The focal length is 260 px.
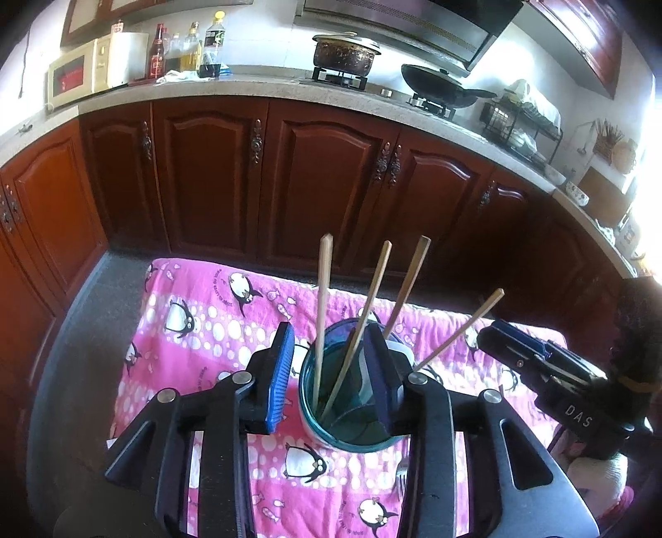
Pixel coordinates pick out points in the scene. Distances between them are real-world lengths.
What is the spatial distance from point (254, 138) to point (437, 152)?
58.5cm

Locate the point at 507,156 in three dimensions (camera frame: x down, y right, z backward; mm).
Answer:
(-413, 653, -683)

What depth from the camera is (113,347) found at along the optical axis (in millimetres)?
690

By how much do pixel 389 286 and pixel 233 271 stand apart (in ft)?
3.044

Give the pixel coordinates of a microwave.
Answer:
(79, 75)

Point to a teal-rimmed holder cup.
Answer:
[352,435]

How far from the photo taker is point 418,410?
0.230 feet

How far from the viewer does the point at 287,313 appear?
1.152ft

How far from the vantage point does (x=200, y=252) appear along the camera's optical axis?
999 millimetres

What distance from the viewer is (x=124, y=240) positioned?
915mm

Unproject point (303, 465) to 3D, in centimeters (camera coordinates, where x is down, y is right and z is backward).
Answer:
(23.2, -2.9, -23.9)

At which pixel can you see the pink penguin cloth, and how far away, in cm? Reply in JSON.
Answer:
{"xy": [199, 331], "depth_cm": 30.9}

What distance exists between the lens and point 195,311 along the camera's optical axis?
0.319 metres

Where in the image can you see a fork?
[401,476]

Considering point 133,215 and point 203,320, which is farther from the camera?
point 133,215

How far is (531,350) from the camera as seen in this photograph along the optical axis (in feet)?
0.395

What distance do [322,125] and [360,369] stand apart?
67.9 cm

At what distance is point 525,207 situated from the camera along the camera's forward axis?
84.9 cm

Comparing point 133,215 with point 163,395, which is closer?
point 163,395

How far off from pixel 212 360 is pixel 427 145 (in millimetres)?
814

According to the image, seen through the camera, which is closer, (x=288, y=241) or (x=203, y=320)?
(x=203, y=320)
